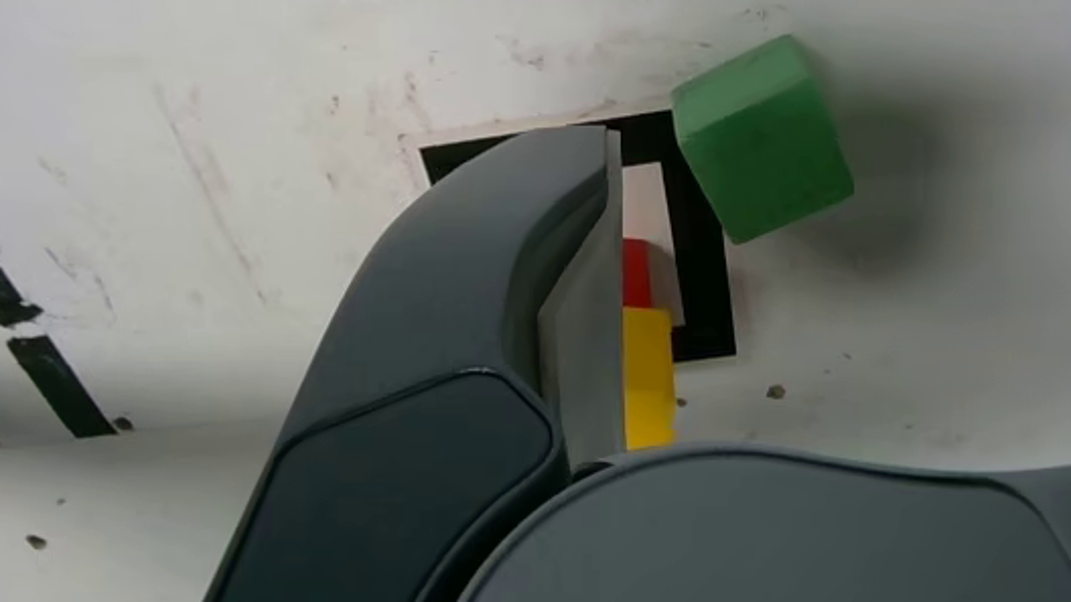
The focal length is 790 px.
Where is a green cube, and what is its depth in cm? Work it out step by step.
Pixel: (753, 124)
Endpoints: (727, 64), (794, 220)
Size in pixels = sqrt((794 - 727)^2 + (220 - 64)^2) = 170 px
Real size: about 5.1 cm
Depth = focal length * real size / size in pixels = 790 * 5.1 / 170 = 23.7 cm
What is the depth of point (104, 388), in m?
0.330
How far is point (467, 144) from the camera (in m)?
0.266
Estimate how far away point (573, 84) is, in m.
0.253
